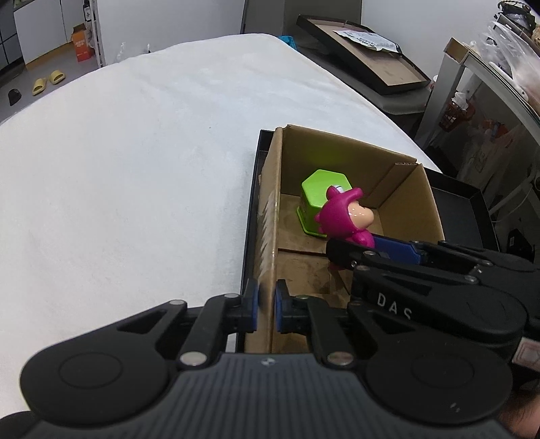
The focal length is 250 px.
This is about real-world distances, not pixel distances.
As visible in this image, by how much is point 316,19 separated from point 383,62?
0.861 ft

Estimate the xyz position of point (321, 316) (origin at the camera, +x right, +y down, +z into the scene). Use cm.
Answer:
(2.0, 3.3, 8.5)

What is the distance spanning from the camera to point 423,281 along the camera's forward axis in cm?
9.6

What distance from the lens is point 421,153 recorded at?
399 millimetres

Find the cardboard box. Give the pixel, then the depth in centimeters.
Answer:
[270, 216], 17.4 centimeters

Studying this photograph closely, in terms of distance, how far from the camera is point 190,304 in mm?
222

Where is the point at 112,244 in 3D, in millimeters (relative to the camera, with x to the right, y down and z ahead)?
(-168, 21, 236)

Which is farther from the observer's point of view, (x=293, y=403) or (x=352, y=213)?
(x=352, y=213)

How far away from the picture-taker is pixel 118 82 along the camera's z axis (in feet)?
1.253

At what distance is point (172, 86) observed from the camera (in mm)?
387

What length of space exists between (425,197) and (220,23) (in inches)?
66.16

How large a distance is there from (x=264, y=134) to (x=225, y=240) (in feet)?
0.488

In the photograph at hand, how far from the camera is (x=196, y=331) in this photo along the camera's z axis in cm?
7.3

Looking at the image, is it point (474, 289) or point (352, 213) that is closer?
point (474, 289)

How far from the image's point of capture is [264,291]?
0.149 m

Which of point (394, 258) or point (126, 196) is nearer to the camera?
point (394, 258)

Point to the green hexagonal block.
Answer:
(317, 199)

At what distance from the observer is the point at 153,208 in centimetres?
26.5

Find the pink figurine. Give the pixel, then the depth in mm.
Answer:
(344,216), 174 mm

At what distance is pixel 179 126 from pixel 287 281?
0.269 meters

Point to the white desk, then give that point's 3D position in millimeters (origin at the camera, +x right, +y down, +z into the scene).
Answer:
(134, 168), at (-171, -73, 288)
